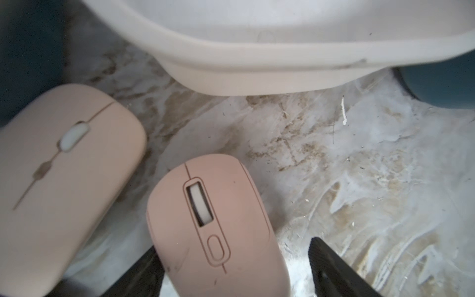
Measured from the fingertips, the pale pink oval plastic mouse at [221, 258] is 0.027 m away.
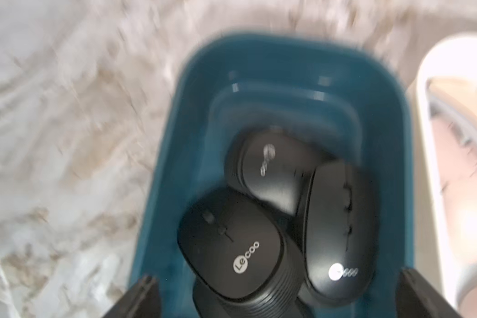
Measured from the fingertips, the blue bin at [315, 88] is 0.192 m away.
